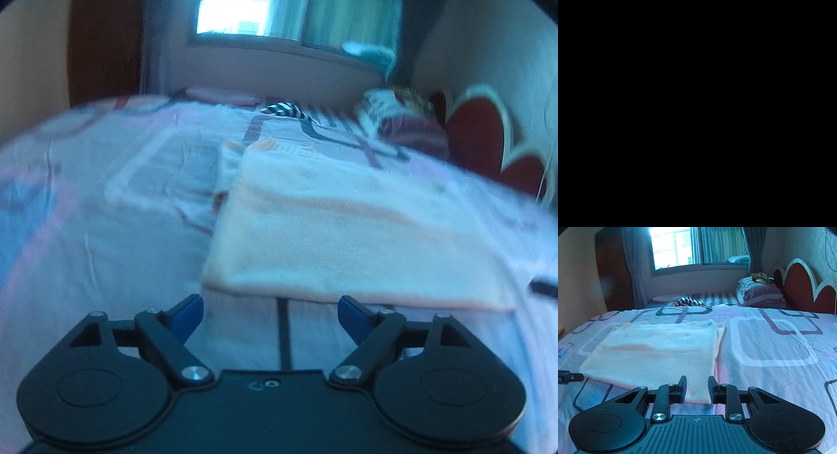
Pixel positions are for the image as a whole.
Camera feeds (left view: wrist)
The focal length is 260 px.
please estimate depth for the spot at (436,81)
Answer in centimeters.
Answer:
Depth: 156.2 centimeters.
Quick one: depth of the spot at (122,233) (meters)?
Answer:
Looks like 0.212 meters.
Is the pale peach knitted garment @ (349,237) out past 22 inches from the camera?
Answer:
Nope
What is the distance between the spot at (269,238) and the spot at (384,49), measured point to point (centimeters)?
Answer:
roughly 250.9 centimeters
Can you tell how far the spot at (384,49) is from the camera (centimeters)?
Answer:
Somewhere near 175.9 centimeters.
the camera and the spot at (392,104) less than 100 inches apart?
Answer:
Yep
